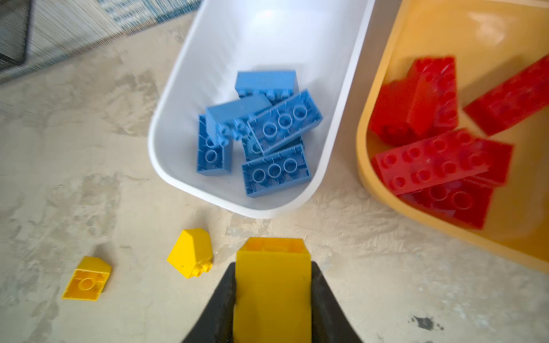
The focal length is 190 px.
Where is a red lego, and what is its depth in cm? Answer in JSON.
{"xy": [447, 157], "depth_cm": 13.6}
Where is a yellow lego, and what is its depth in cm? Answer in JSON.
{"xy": [191, 255], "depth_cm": 18.1}
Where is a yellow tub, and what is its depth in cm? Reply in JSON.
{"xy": [494, 35], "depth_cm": 18.6}
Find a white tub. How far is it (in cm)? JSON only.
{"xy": [306, 36], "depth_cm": 23.4}
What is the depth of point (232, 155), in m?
0.22
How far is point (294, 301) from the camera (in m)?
0.08
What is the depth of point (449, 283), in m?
0.16
